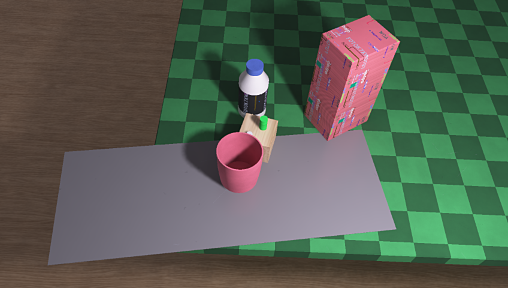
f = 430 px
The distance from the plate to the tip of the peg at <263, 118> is 0.025m.
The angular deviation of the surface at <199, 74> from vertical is 90°.
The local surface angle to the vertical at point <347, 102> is 0°.
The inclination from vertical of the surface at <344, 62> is 0°.
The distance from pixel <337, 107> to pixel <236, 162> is 0.200m.
